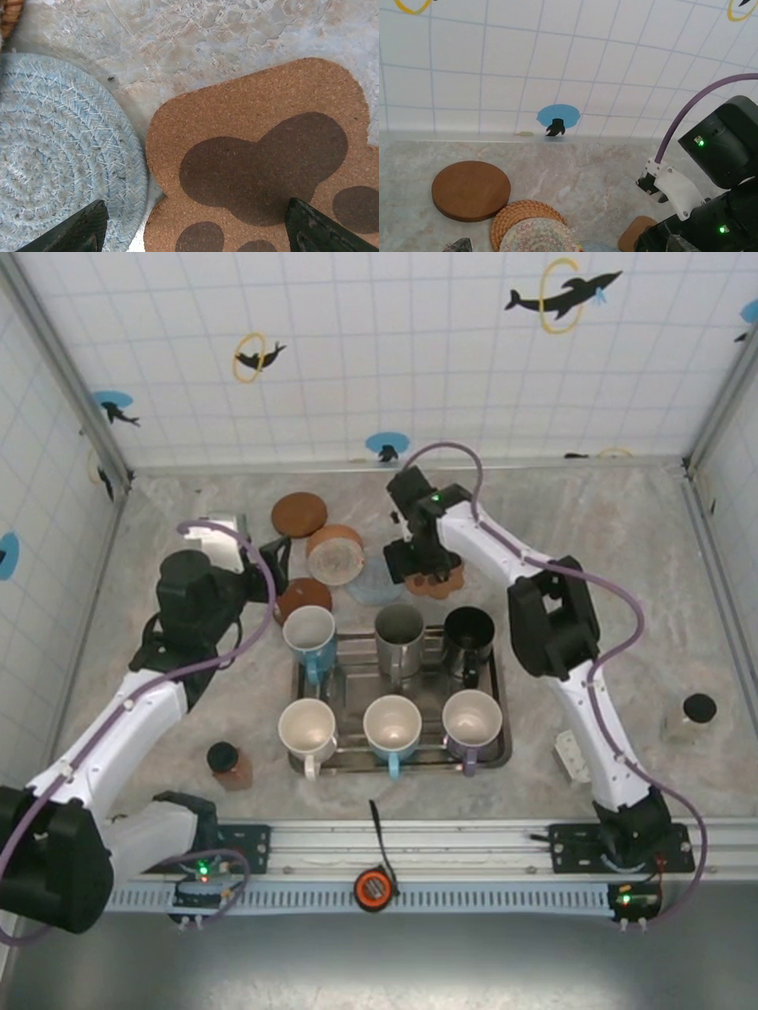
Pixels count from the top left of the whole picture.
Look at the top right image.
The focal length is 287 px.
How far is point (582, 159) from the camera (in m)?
0.539
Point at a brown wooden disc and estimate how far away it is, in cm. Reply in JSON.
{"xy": [471, 190], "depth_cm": 40.6}
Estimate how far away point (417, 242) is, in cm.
34.1
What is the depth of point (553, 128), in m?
0.597
